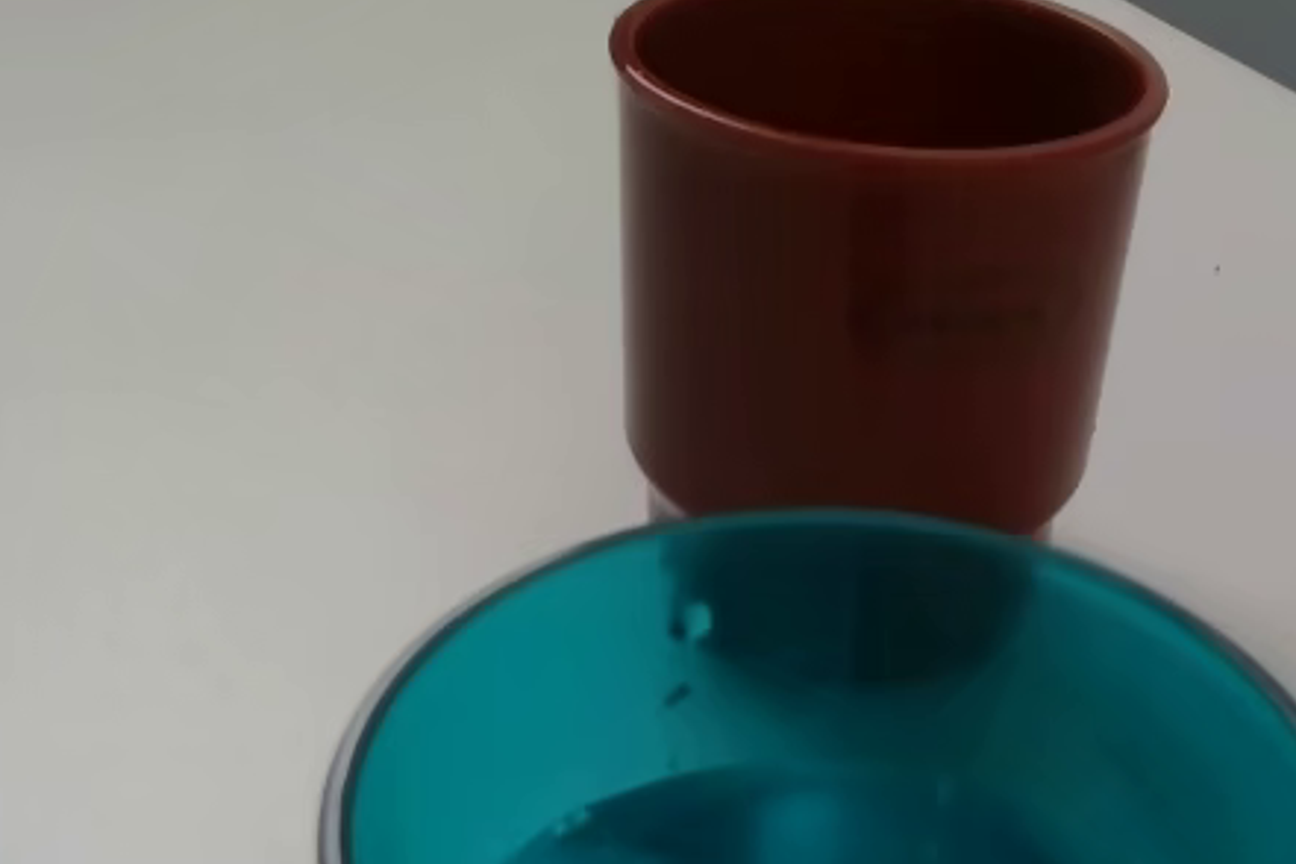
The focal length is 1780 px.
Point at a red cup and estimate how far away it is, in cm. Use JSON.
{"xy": [886, 168], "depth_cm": 23.4}
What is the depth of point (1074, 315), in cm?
26.3
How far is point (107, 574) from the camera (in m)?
0.308
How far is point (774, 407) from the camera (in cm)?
26.4
